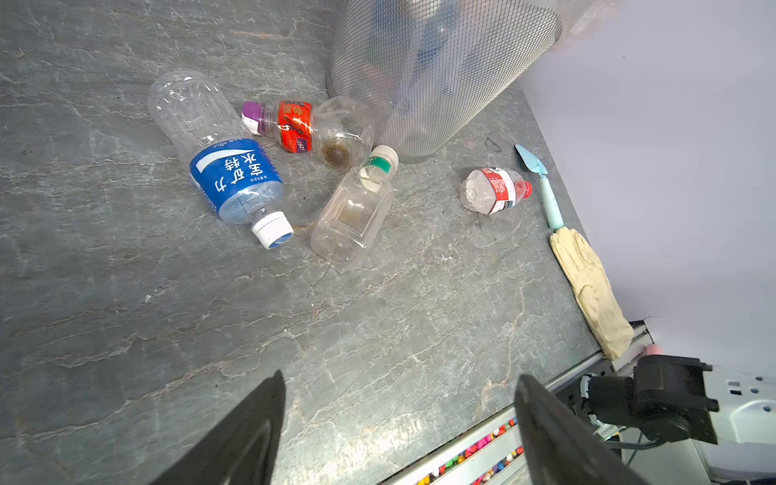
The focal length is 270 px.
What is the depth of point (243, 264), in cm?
26.9
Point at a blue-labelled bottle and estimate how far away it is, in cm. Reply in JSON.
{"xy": [224, 160], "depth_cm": 23.4}
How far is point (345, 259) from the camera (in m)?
0.30
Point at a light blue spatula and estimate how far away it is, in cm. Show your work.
Pixel: (529, 159)
Edges: (525, 148), (561, 227)
Size in the image = √((561 - 525)² + (227 - 148)²) = 87 px
Real size ≈ 17.8 cm
Depth = focal length × real size / size in the image = 270 × 17.8 / 87 = 55.2 cm
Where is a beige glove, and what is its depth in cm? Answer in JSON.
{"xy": [580, 263], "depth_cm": 55.4}
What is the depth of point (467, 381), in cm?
34.6
